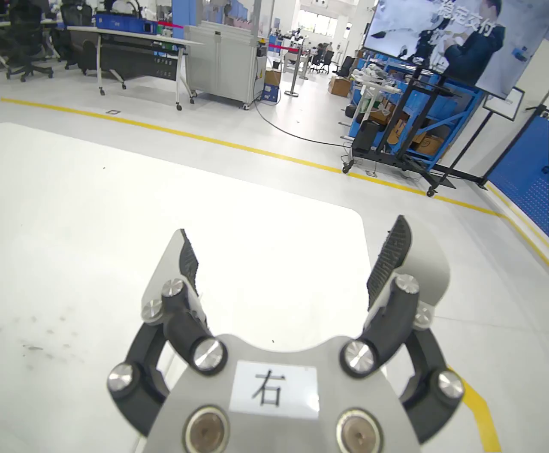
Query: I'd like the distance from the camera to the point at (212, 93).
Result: 2778 millimetres
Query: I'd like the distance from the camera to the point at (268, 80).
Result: 3156 millimetres
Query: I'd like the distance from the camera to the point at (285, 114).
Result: 2996 millimetres
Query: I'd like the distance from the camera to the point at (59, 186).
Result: 360 millimetres
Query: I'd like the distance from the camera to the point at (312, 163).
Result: 2119 millimetres
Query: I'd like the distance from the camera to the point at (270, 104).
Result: 3176 millimetres
